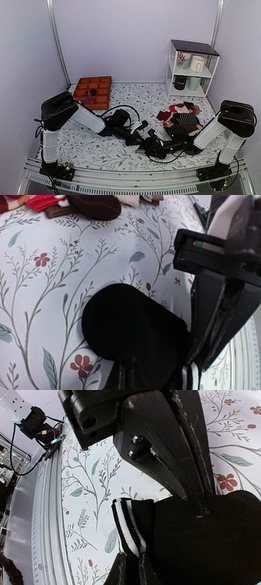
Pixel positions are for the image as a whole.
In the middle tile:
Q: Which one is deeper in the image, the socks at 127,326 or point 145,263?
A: Of point 145,263 and the socks at 127,326, the more distant from the viewpoint is point 145,263.
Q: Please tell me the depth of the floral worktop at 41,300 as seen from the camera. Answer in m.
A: The distance between the lens and the floral worktop at 41,300 is 0.092 m.
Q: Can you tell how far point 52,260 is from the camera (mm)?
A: Point 52,260 appears at a camera distance of 109 mm.
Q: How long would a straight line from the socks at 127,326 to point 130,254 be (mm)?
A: Measured in 3D, the distance from the socks at 127,326 to point 130,254 is 77 mm.
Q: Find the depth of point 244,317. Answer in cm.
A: The depth of point 244,317 is 8.1 cm.
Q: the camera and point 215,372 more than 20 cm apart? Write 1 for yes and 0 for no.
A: 0
